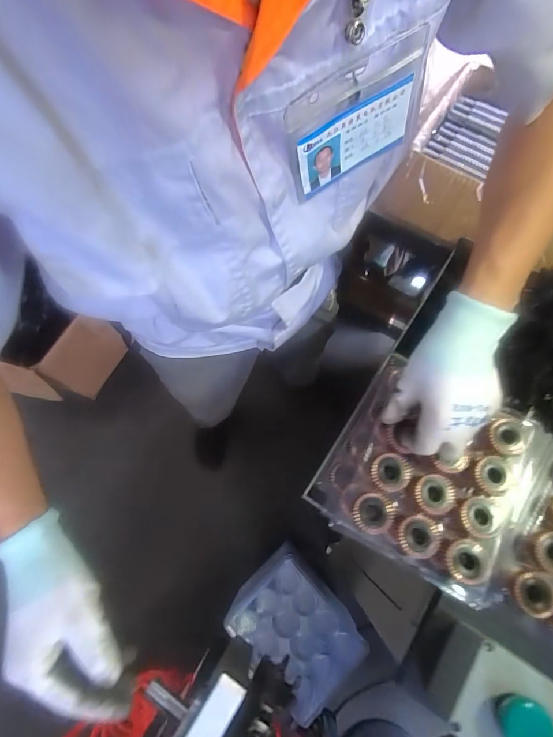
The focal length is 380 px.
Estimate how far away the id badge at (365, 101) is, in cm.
26.1
